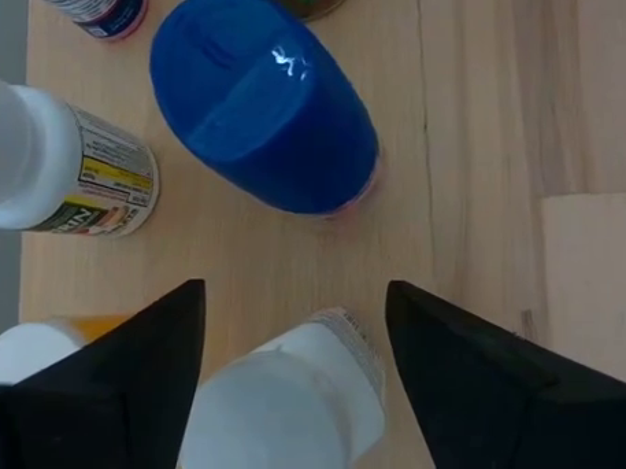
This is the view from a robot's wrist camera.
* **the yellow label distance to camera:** 17.3 cm
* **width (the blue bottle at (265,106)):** 3.8 cm
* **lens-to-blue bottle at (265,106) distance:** 9.6 cm
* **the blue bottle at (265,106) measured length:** 6.5 cm
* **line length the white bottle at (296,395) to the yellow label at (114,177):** 11.4 cm
